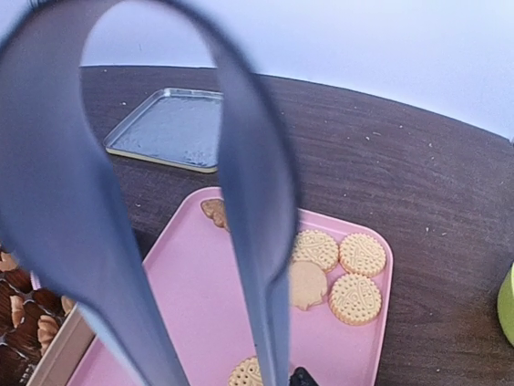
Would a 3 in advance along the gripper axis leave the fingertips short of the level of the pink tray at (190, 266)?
yes
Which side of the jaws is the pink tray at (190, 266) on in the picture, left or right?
left
